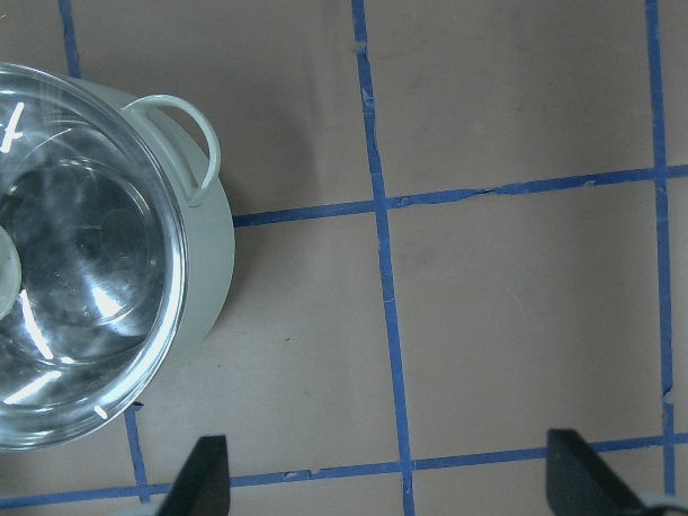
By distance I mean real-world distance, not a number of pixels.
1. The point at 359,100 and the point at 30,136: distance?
10.0 in.
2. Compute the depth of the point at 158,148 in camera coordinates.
12.9 in.
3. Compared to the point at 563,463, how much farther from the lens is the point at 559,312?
12.5 in.
